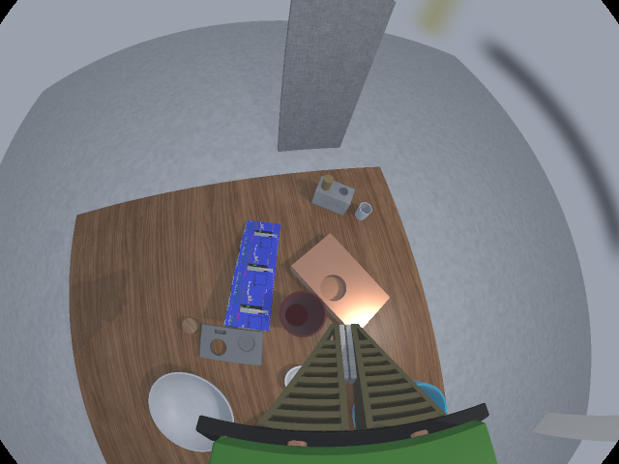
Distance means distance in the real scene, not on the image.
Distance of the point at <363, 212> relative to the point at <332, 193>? 103 mm
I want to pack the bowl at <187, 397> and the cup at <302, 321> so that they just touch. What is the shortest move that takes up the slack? 173 mm
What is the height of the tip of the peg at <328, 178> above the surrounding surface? 31 mm
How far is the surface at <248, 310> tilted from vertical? 71°
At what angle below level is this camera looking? 67°
